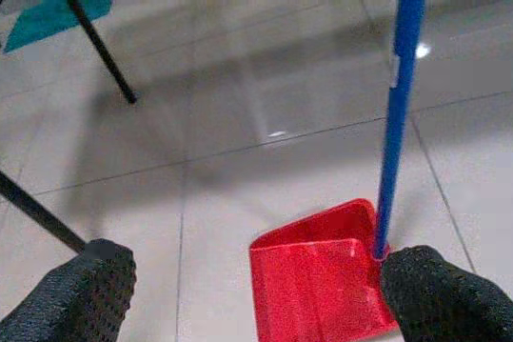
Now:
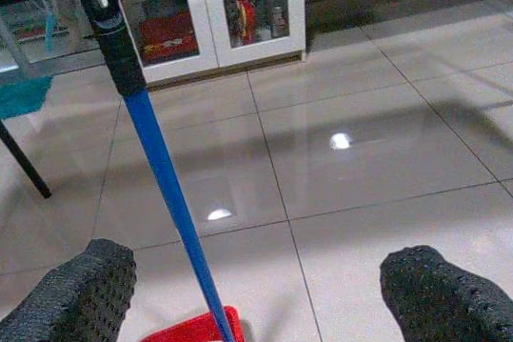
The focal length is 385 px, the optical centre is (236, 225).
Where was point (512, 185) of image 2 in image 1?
out of view
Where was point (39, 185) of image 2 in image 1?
[125, 89]
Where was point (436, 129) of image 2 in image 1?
out of view
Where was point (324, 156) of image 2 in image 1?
[447, 37]
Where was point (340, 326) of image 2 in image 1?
[483, 223]
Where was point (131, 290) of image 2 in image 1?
on the gripper
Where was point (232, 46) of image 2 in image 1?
out of view
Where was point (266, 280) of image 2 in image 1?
hidden
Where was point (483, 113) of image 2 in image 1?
out of view
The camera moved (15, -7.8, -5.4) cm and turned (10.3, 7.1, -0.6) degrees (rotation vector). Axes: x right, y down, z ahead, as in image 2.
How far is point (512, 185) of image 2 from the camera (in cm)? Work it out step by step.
Same point in image 1: out of view, so can't triangulate
Estimated depth ≈ 94.6 cm
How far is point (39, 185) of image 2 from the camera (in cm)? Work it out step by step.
Same point in image 1: (125, 89)
Lens distortion: small
Corrected for the turn = (125, 89) rotated by (-10.3, -7.1, 0.6) degrees = (79, 158)
Shift in x = 79 - 39 = 40 px
Pixels from centre = 79 - 236 = -157 px
Depth = (focal length * move right - pixels from centre * move ahead) / shift = (385 * 15 - (-157) * (-5.4)) / 40 = (5775 - 847.8) / 40 = 4927.2 / 40 = 123.2 cm
